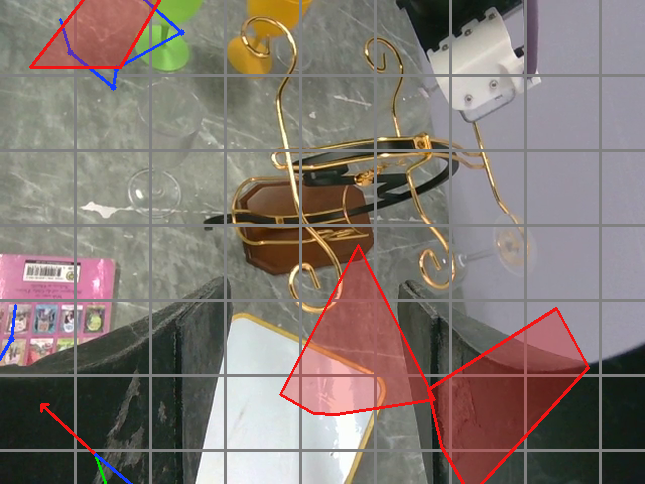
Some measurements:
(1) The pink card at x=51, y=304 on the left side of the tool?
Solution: Yes.
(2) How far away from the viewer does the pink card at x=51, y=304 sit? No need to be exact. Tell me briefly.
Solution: I'd say 44 cm.
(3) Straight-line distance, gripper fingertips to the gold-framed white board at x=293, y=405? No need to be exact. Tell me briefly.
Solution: 34 cm from the fingertips.
